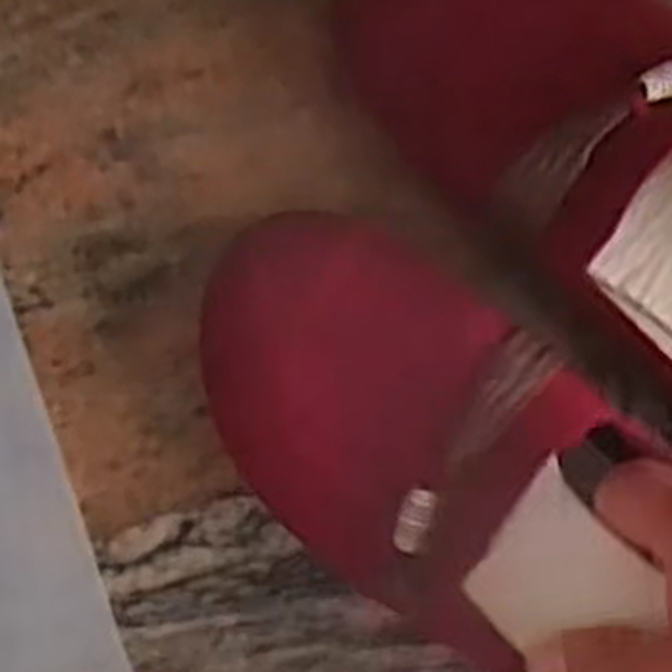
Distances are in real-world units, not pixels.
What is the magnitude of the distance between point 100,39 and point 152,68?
2.0cm

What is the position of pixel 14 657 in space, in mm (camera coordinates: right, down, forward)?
(-104, 105, 445)

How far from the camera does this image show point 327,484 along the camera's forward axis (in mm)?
401

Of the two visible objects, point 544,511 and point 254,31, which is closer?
point 544,511

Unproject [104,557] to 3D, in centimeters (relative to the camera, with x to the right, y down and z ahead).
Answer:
(-7.5, 7.3, 44.7)

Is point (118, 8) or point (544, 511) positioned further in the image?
point (118, 8)

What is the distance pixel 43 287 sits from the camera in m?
0.46

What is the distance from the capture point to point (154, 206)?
45.7 cm

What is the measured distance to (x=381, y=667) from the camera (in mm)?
443

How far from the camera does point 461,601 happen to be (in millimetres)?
389

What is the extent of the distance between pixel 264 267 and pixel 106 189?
0.265 ft

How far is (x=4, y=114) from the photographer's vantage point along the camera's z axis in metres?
0.46

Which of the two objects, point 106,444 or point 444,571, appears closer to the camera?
point 444,571

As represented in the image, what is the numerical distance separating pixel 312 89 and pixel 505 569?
174 millimetres

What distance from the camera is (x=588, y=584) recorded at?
36.8cm

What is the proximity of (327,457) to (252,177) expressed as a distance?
10.6 centimetres

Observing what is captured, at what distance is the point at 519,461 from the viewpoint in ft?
1.24

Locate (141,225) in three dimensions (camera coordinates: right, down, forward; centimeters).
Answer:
(-6.4, -3.6, 45.6)

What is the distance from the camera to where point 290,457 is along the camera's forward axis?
1.334 ft

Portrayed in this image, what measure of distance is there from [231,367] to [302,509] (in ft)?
0.16
